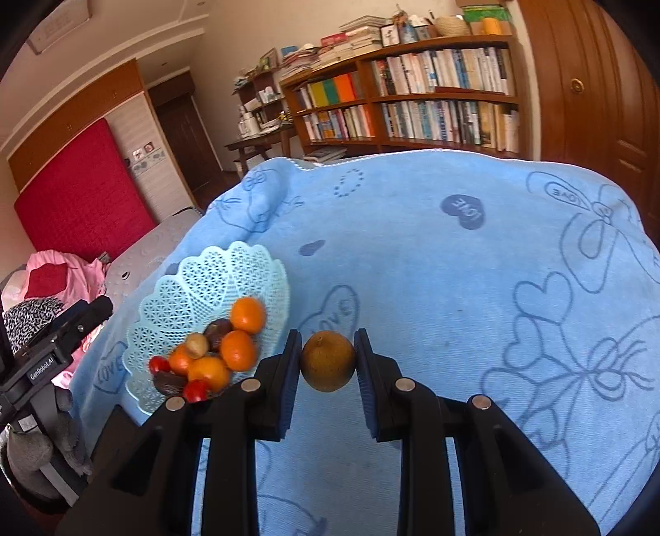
Operator: To tow the blue cloth near (507, 280) closer to the centre of the photo, which side of it should the rope be tied to, right or left?
[a] right
[b] left
Robot: [b] left
Operator: In a list sorted by increasing x-coordinate, would an object exactly at the image centre come after or before the blue cloth near (507, 280)?
[a] after
[b] before
Robot: [b] before
Operator: Would panning the wrist camera slightly right bring the basket near (186, 300) nearer the image centre?
[a] yes
[b] no
Robot: [b] no
